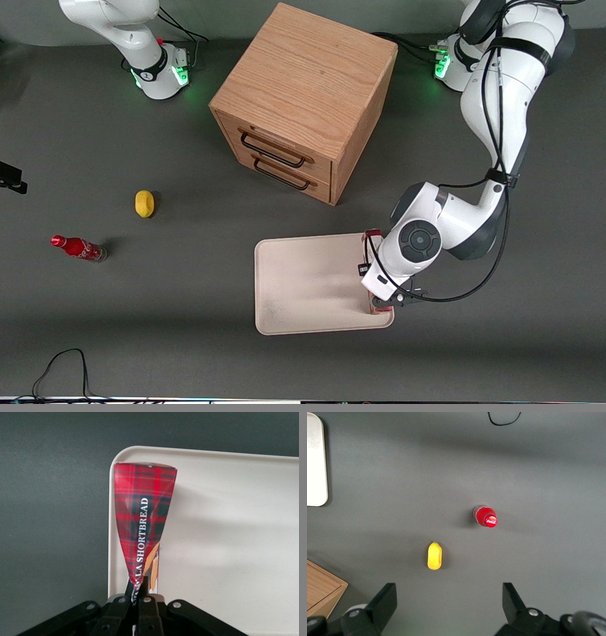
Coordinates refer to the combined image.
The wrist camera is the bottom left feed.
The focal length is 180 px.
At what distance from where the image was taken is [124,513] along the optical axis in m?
0.12

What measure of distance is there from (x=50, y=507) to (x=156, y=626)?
0.21 metres

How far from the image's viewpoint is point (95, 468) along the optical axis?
23.0 cm

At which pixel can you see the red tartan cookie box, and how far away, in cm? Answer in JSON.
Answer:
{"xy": [143, 524], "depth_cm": 11.5}

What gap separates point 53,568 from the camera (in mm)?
249

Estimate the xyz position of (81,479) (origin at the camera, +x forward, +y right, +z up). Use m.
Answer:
(0.232, -0.088, 0.060)

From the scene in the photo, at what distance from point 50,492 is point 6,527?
7.7 cm

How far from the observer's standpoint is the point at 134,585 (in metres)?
0.12

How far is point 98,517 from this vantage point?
240mm

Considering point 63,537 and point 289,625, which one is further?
point 289,625

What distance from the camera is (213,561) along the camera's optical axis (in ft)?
0.83

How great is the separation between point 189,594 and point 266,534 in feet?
0.45

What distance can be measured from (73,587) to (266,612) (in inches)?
11.25

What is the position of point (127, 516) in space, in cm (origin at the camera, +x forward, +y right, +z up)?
(11.5, -1.5, 0.6)

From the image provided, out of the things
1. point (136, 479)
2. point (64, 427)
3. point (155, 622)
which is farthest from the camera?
point (64, 427)

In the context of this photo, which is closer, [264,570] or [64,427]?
[64,427]

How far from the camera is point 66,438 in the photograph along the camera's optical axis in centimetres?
22.3

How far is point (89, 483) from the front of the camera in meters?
0.23
